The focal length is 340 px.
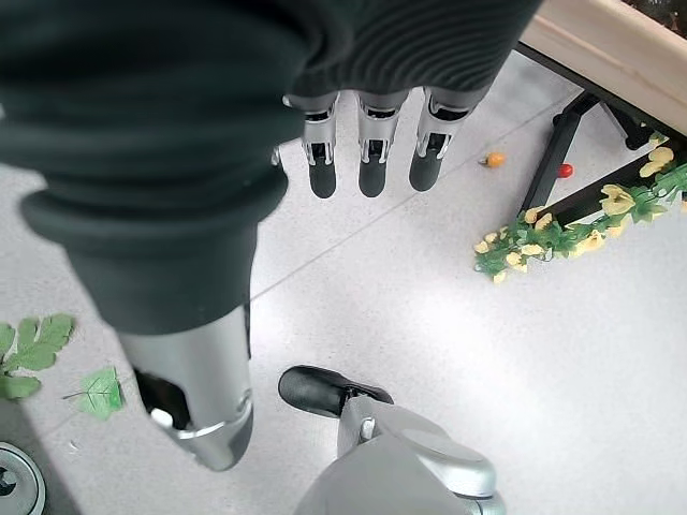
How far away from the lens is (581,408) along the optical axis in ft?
1.885

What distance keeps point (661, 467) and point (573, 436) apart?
174 mm

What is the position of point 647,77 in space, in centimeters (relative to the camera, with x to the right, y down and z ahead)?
(28.4, -17.4, 29.5)

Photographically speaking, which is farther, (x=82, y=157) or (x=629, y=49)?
(x=629, y=49)

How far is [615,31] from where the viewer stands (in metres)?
0.283

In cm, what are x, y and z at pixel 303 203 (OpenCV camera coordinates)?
(-4.3, -12.9, 61.2)

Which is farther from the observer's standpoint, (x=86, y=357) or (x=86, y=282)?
(x=86, y=357)

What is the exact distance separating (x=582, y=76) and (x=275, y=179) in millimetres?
468

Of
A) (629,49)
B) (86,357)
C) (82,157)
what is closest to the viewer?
(82,157)

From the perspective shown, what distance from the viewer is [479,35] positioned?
0.243 feet

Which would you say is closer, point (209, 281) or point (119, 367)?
point (209, 281)

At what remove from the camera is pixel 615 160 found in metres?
0.685

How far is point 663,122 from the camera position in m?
0.324

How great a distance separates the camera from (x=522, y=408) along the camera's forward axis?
1.854 ft

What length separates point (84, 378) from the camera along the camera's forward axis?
519 millimetres

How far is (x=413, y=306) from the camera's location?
58.7 centimetres

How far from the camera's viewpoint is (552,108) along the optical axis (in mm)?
714

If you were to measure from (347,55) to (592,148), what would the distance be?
0.839 metres

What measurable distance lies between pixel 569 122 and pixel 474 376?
518 millimetres

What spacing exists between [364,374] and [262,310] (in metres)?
0.198

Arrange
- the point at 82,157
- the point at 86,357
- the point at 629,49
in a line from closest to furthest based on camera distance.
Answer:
the point at 82,157
the point at 629,49
the point at 86,357

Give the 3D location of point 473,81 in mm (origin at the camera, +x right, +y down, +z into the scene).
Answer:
(41, -54, 94)

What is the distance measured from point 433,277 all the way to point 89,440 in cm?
59.8
